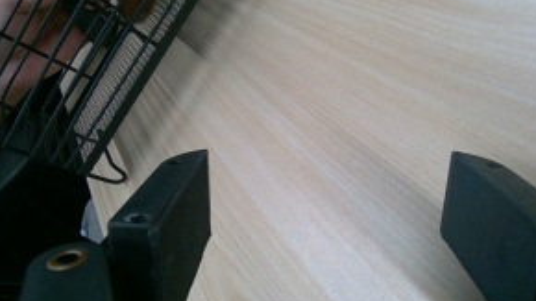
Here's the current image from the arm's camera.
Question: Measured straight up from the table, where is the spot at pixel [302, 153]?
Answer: 0.0 cm

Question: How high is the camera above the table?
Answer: 13.0 cm

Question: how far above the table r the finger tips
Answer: 4.5 cm

